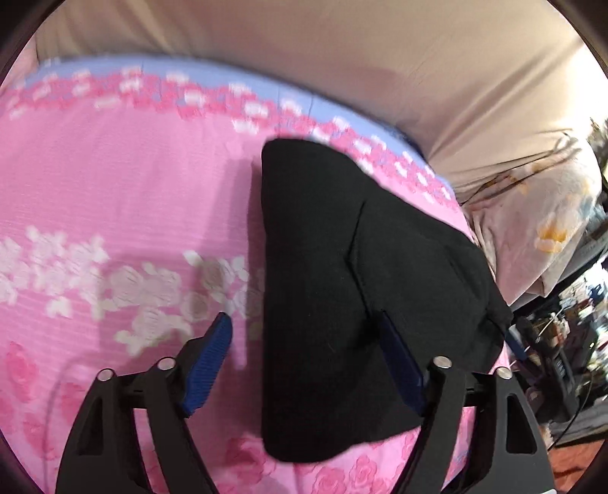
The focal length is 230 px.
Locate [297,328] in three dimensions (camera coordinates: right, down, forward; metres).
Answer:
(-0.004, 0.040, 0.122)

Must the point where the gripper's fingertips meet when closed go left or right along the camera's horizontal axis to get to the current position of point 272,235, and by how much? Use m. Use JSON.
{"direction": "left", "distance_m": 0.022}

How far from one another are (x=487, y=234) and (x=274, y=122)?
2.143 feet

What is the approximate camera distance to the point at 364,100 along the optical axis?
40.0 centimetres

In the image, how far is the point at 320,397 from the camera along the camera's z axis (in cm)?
10.6

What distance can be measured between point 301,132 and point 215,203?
20.2 cm

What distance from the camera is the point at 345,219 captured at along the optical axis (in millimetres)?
165

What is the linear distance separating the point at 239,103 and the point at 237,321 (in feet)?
0.98

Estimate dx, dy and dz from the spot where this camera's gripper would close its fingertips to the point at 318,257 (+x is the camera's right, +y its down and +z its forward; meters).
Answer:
(0.009, -0.033, 0.012)

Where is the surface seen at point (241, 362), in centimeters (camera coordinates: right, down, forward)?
(-4.2, 7.2, 13.9)

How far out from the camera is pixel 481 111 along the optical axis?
345 mm

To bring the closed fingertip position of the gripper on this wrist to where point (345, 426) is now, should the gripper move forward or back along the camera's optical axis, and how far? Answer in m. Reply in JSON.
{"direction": "back", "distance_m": 0.030}

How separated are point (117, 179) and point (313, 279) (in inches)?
7.15

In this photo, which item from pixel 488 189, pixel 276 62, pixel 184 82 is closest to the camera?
pixel 184 82

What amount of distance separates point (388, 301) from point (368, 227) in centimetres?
5.7

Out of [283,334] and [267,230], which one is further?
[267,230]

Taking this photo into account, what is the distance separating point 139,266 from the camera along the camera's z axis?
0.428 feet

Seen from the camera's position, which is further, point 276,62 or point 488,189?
point 488,189

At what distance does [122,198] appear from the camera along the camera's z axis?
0.14 meters

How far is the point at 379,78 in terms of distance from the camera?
1.056 feet

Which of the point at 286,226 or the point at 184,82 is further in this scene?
the point at 184,82

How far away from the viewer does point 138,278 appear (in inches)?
4.99

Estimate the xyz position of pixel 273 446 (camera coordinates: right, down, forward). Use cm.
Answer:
(-1.7, 10.8, 9.8)

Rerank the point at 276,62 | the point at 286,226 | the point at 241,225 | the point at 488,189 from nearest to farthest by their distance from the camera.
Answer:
1. the point at 286,226
2. the point at 241,225
3. the point at 276,62
4. the point at 488,189

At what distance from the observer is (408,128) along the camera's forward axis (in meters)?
0.49

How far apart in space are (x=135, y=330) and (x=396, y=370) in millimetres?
147

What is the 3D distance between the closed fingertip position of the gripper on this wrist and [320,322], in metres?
0.01
